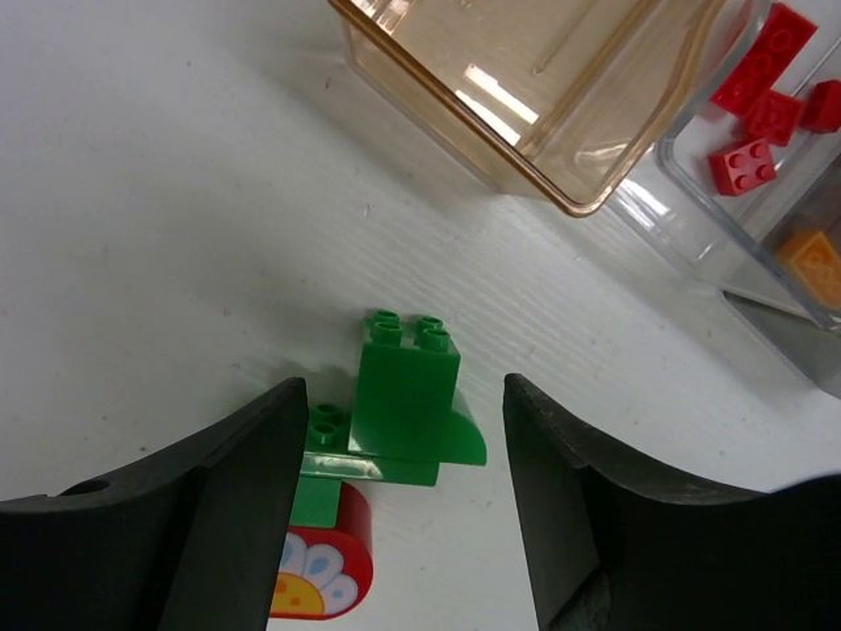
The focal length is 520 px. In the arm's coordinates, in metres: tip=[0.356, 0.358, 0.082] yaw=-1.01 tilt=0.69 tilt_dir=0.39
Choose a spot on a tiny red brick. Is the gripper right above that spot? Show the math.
Tiny red brick: pixel (743, 164)
Spot straight below the gripper: (399, 370)
Error right in the picture ≈ 0.124 m
Error up in the picture ≈ 0.064 m
Picture right, in the arm's axes = (cos(yaw), sin(yaw)) = (cos(-1.01), sin(-1.01)) = (0.532, -0.847)
Picture up, in the arm's axes = (-sin(yaw), cos(yaw)) = (0.847, 0.532)
Move = error right * picture right + error up * picture up = 0.124 * (0.532, -0.847) + 0.064 * (0.847, 0.532) = (0.120, -0.071) m
New position = tip + move = (0.356, 0.358) + (0.120, -0.071) = (0.476, 0.287) m
Distance to move = sqrt(0.120^2 + (-0.071)^2) = 0.139 m
Lined up (within 0.02 m)? 0.139 >= 0.02, so no
